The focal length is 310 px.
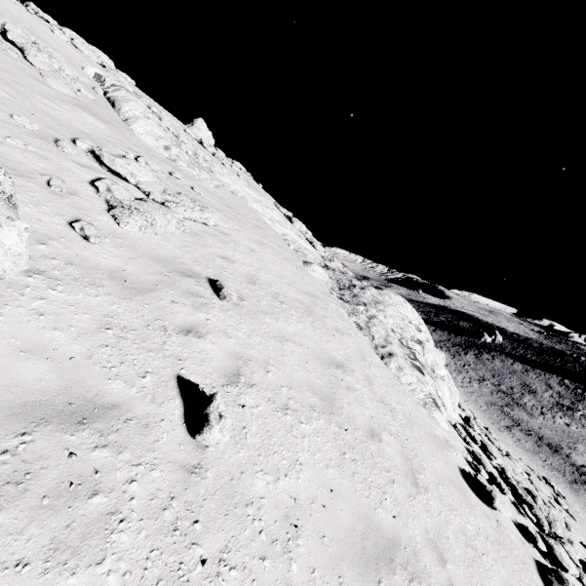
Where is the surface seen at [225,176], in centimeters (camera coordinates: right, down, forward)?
(-432, -747, 2027)

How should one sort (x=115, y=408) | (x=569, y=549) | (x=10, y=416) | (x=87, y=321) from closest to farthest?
(x=10, y=416)
(x=115, y=408)
(x=87, y=321)
(x=569, y=549)

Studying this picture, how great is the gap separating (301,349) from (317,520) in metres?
3.91

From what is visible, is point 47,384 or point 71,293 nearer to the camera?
point 47,384

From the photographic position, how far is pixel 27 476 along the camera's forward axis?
8.62 feet

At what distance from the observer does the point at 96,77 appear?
1725 cm

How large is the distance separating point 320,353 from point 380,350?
15.5ft

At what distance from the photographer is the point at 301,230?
24.2m

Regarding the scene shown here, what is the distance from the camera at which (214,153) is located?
25248 millimetres

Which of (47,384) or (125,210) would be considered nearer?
(47,384)

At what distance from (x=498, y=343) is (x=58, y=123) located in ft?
269

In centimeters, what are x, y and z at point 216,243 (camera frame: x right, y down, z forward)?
(-240, -157, 992)

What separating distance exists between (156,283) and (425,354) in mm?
12630

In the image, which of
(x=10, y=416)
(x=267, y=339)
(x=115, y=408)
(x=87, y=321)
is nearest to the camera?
(x=10, y=416)

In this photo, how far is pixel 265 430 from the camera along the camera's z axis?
4.68 m

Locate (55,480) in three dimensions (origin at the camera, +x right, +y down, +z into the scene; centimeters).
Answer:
(-205, 161, 271)

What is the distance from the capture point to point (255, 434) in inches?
177

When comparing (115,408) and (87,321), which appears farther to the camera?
(87,321)

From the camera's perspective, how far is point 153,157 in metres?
13.2

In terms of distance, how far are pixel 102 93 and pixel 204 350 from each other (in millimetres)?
17720

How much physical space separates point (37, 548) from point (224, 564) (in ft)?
5.08

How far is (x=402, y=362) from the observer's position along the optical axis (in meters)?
11.8

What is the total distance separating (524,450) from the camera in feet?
103
